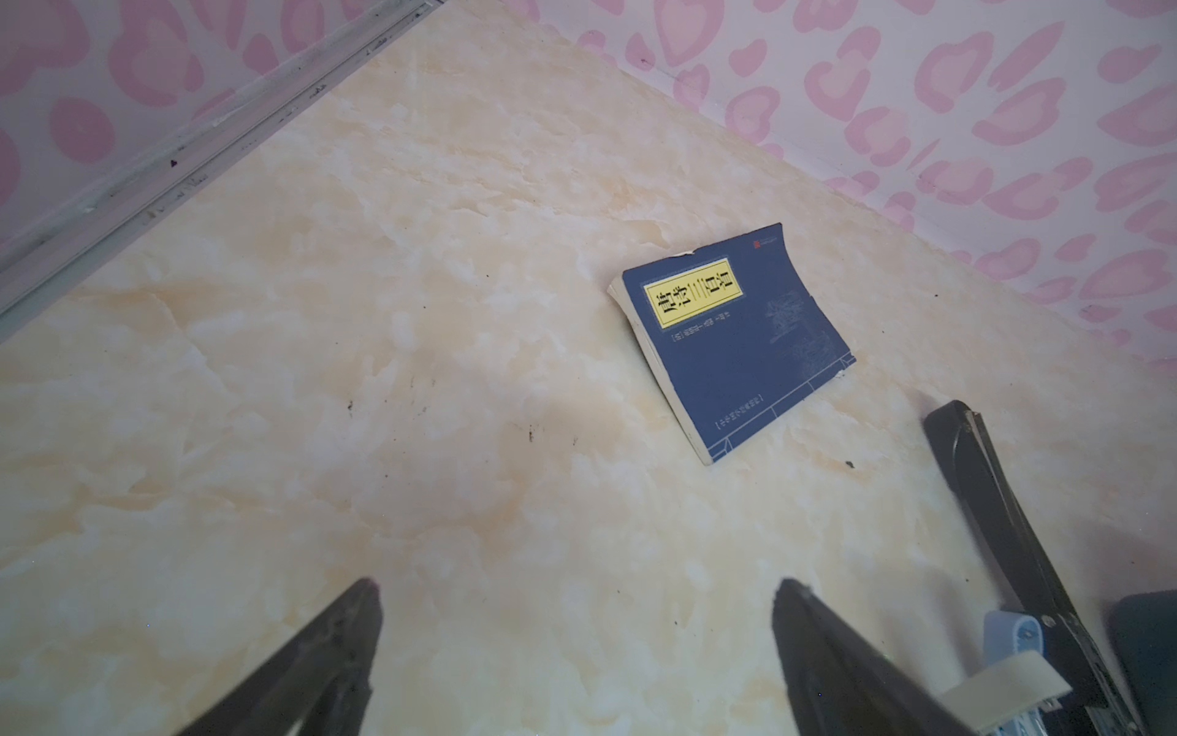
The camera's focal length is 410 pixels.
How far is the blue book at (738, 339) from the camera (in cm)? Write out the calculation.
Physical size ≈ 12.7 cm
Edge pixels: (690, 251), (780, 414)
Size in pixels = √((780 - 690)² + (414 - 251)²) = 186 px
Depth = focal length · physical size / size in pixels = 410 · 12.7 / 186 = 28.0 cm
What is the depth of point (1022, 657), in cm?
19.5
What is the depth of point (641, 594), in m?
0.216
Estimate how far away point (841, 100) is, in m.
0.457
